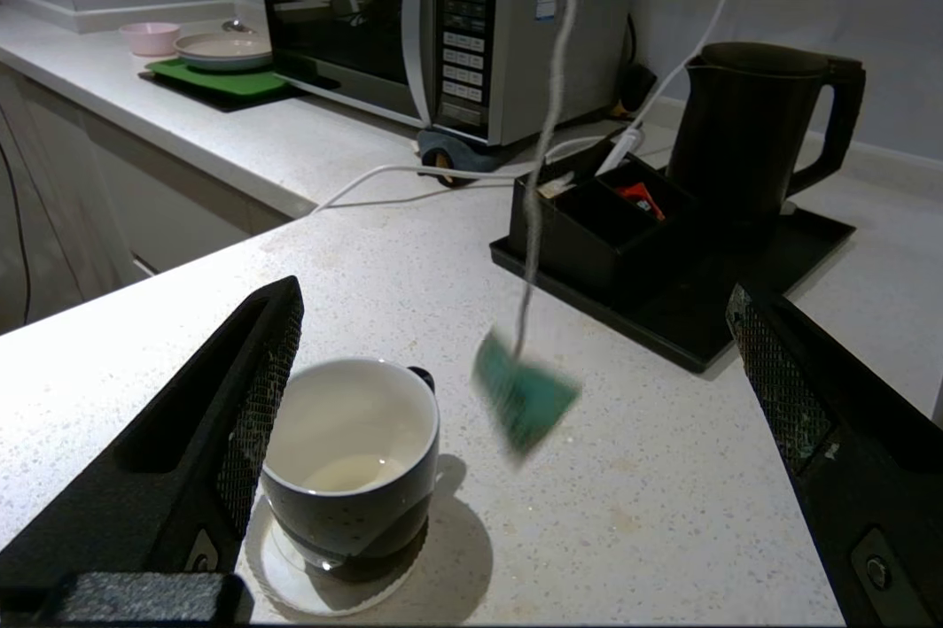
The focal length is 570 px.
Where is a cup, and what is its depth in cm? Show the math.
Pixel: (352, 445)
Endpoints: (327, 572), (373, 359)
Apparent size = sqrt((373 - 327)**2 + (572 - 359)**2) = 218 px
True size ~ 11.1 cm
Distance from the camera = focal length * true size / apparent size = 570 * 11.1 / 218 = 29.0 cm
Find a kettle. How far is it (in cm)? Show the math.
Pixel: (758, 81)
Endpoints: (746, 227), (780, 46)
Apparent size = sqrt((780 - 746)**2 + (227 - 46)**2) = 184 px
True size ~ 17.8 cm
Distance from the camera = focal length * true size / apparent size = 570 * 17.8 / 184 = 55.1 cm
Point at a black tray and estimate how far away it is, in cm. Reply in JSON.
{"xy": [671, 317], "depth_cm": 49.1}
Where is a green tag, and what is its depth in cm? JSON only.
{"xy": [545, 399], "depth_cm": 42.1}
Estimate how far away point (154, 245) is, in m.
1.16
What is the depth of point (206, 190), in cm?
89.0
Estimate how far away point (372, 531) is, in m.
0.26
